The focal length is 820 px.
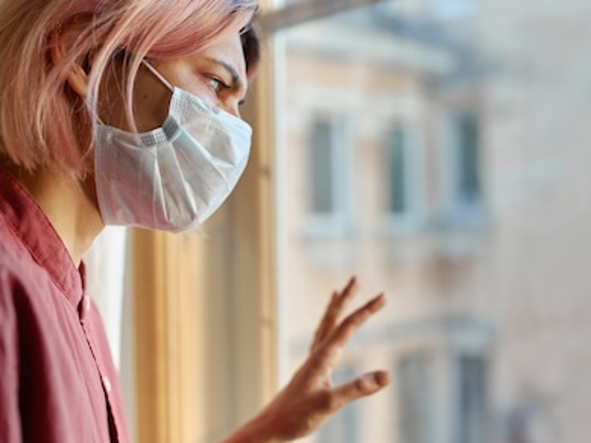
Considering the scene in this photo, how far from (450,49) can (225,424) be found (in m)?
2.79

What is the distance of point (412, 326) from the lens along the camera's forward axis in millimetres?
3522

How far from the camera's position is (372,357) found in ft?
10.3

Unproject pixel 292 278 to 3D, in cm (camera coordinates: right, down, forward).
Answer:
(-1, 14, 204)

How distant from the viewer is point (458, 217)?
12.1 feet

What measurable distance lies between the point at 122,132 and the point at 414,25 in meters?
3.13

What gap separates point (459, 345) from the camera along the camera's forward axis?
368cm

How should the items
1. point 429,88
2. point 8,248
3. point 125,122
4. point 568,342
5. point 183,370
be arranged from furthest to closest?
point 429,88 → point 568,342 → point 183,370 → point 125,122 → point 8,248

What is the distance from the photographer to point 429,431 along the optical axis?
142 inches

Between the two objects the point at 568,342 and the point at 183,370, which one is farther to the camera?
the point at 568,342

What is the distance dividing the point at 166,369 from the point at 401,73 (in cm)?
272

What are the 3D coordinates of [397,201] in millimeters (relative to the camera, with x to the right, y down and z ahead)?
(463, -93, 3734)

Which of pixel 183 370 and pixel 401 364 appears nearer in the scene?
pixel 183 370

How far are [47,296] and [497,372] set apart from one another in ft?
10.4

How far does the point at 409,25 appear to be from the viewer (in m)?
3.65

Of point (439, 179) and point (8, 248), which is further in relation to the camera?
point (439, 179)

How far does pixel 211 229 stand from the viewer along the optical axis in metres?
1.26

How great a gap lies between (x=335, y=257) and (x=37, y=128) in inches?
87.8

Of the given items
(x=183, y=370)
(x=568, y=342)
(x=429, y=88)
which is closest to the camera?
(x=183, y=370)

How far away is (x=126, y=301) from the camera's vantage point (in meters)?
1.20

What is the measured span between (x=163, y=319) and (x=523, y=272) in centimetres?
246

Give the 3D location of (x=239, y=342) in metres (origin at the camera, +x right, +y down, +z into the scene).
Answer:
(-0.09, 0.19, 1.26)

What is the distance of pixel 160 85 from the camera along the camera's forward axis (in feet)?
2.33
